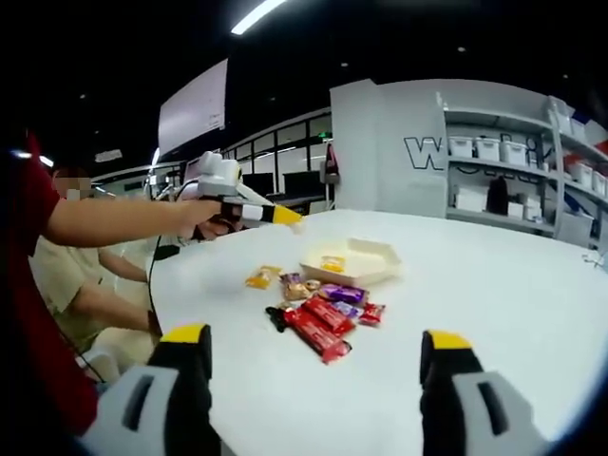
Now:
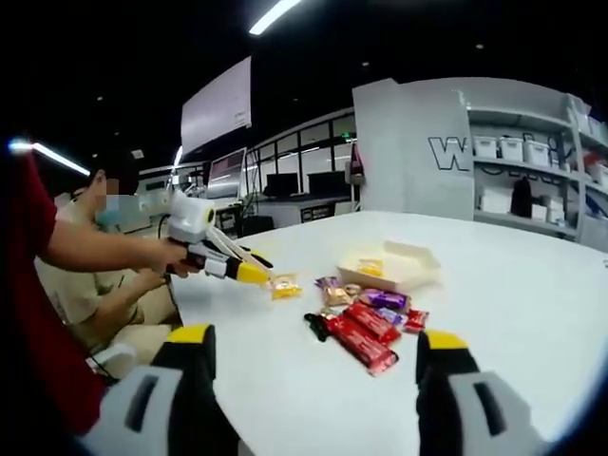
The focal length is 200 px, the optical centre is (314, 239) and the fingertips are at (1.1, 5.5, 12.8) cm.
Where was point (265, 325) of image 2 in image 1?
[232, 318]
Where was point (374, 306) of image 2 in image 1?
[331, 300]
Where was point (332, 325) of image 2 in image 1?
[289, 317]
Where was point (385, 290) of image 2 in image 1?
[343, 285]
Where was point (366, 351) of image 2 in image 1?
[319, 340]
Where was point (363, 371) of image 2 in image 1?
[317, 360]
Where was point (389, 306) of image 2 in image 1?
[346, 300]
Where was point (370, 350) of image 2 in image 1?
[323, 339]
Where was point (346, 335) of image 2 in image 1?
[301, 326]
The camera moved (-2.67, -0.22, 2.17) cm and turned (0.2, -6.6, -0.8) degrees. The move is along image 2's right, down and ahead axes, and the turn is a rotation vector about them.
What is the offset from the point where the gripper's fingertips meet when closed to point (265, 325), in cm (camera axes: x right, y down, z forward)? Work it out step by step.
Match in image 1: (232, 318)
Lens distortion: too large to triangulate
Depth ≈ 24.8 cm
Right of the camera ≈ -6.7 cm
Down from the camera ≈ 11.8 cm
Offset = (right, down, depth) − fingertips = (-6.7, 11.8, 24.8) − (1.1, 5.5, 12.8) = (-7.8, 6.3, 12.0) cm
Between the fingers? no
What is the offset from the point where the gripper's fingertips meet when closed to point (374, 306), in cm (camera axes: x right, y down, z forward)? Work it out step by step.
Match in image 1: (331, 300)
Lens distortion: too large to triangulate
Depth ≈ 26.6 cm
Right of the camera ≈ 8.6 cm
Down from the camera ≈ 9.6 cm
Offset = (right, down, depth) − fingertips = (8.6, 9.6, 26.6) − (1.1, 5.5, 12.8) = (7.5, 4.1, 13.8) cm
Between the fingers? no
